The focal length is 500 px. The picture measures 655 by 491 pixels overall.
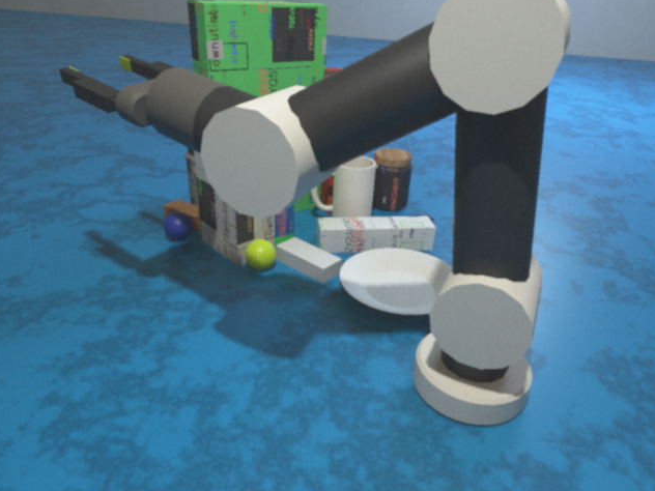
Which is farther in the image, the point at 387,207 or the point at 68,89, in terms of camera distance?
the point at 68,89

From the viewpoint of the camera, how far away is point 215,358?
550mm

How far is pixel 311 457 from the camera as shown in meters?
0.44

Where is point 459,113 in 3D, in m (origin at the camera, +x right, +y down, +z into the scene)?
(0.104, -0.104, 0.398)

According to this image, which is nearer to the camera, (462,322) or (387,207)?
(462,322)

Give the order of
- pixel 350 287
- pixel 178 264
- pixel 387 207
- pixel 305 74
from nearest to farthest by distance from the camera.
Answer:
pixel 350 287 < pixel 178 264 < pixel 305 74 < pixel 387 207

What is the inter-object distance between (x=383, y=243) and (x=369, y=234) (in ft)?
0.10

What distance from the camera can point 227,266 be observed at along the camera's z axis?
2.367 ft

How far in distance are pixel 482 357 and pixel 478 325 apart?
0.113ft

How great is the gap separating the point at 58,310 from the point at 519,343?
1.722 ft

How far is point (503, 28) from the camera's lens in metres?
0.34

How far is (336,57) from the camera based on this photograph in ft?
8.12

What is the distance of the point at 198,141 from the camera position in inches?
17.79

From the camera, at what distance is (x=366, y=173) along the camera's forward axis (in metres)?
0.79

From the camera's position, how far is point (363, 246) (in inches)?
30.32

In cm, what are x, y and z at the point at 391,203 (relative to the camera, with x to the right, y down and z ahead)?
(11.4, -7.5, 90.0)

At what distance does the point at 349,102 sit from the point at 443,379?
0.28 m
